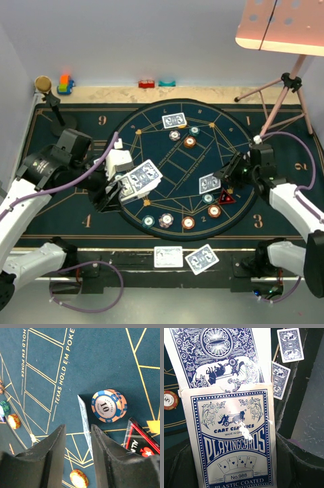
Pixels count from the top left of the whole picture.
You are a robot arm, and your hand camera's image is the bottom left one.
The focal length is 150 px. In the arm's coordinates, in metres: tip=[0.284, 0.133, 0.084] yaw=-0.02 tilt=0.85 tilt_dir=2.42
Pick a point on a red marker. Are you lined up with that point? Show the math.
Red marker: pixel (141, 443)
Going straight down, the gripper lands at: (102, 422)
Offset right in the picture: about 0.045 m
Offset up in the picture: about -0.020 m
Picture right, in the arm's axes = (cos(yaw), sin(yaw)) = (cos(-0.02), sin(-0.02)) = (1.000, -0.020)
Picture up, in the arm's axes = (-sin(yaw), cos(yaw)) = (0.020, 1.000)
Move = offset right * picture right + offset up * picture up = 0.045 * (1.000, -0.020) + (-0.020) * (0.020, 1.000) = (0.045, -0.021) m
New position = tip + move = (0.284, 0.133) + (0.045, -0.021) = (0.329, 0.112) m
Distance to move = sqrt(0.045^2 + (-0.021)^2) = 0.050 m
Lined up (within 0.02 m)? 0.050 >= 0.02, so no
